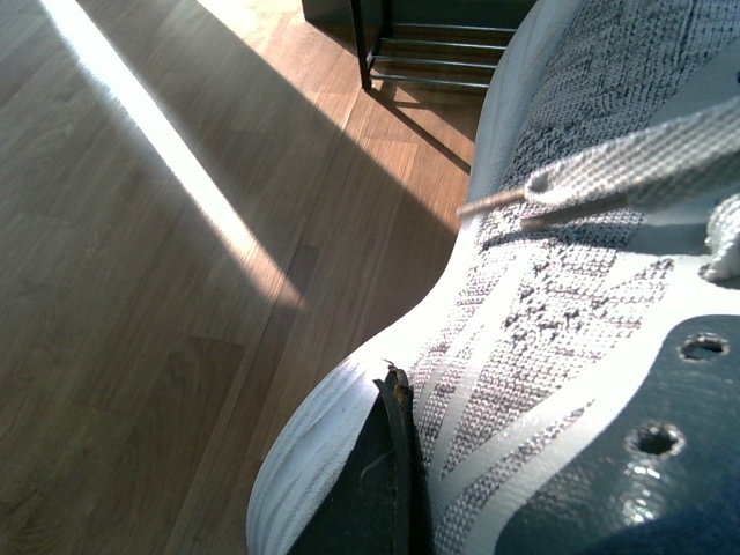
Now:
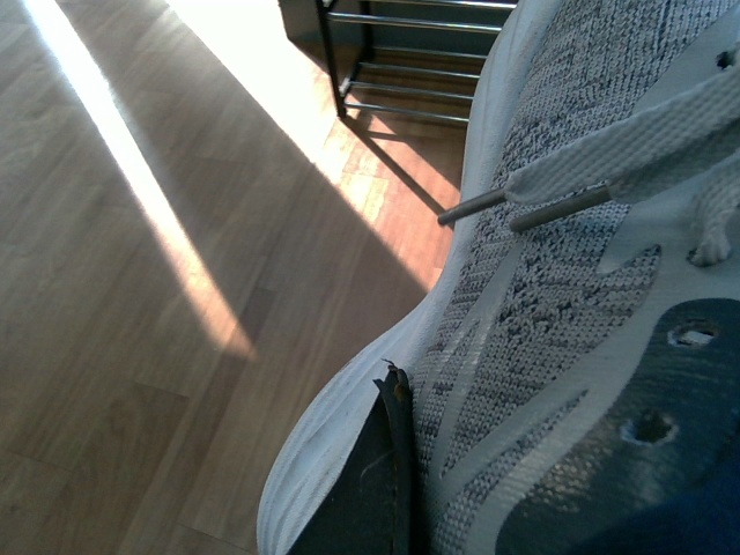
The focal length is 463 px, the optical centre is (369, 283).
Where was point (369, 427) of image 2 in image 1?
on the gripper
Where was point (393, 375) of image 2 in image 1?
on the gripper
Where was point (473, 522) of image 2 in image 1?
on the gripper
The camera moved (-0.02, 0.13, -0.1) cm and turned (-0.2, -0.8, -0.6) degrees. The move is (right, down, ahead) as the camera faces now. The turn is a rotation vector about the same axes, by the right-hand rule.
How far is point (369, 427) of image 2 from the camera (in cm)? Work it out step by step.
Same point in image 1: it moves with the camera, so can't triangulate
Estimated depth ≈ 7.7 cm
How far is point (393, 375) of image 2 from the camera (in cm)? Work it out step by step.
Same point in image 1: it moves with the camera, so can't triangulate
Estimated depth ≈ 9.3 cm
